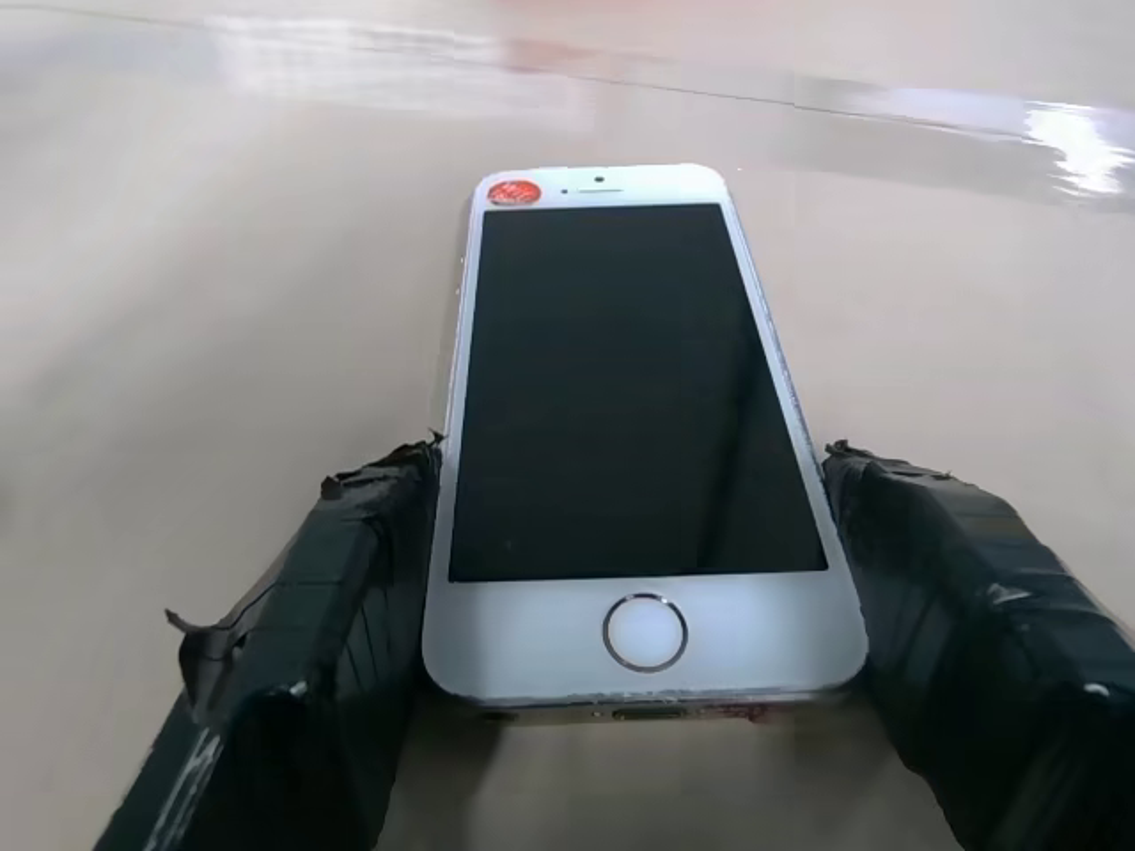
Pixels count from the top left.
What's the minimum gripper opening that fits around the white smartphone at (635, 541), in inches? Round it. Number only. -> 2
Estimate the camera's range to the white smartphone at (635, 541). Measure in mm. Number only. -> 89
